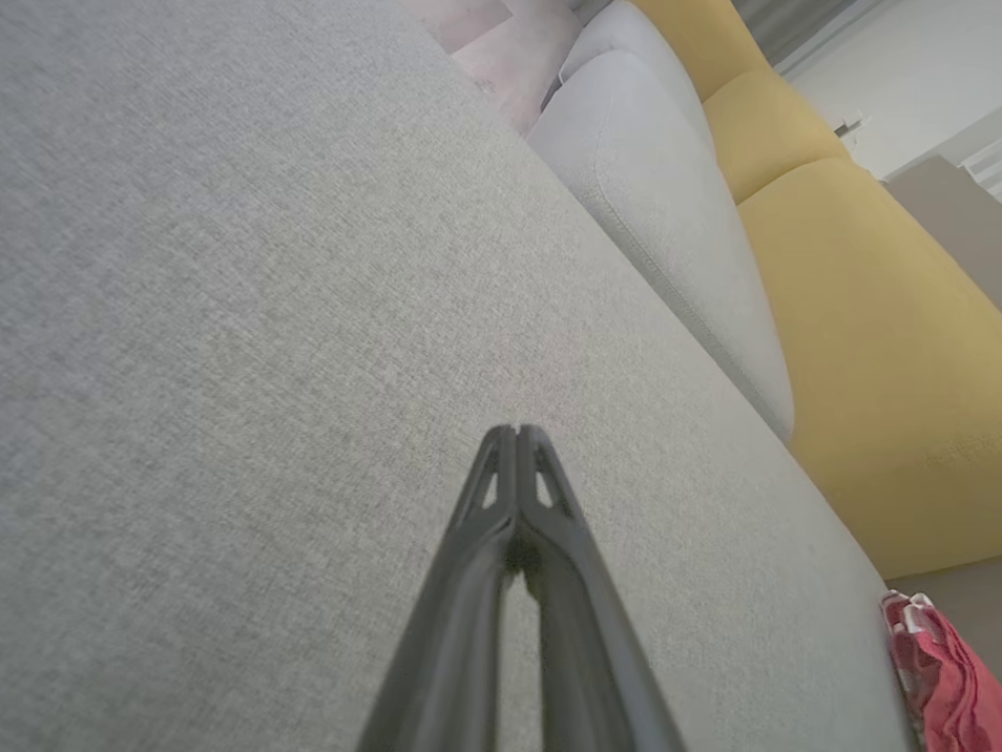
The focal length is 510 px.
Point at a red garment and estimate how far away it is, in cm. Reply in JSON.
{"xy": [969, 718], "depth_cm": 39.0}
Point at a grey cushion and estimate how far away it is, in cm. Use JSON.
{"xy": [610, 139], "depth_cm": 74.0}
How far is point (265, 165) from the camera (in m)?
0.180
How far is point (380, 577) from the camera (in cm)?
15.0
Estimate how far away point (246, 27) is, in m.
0.208
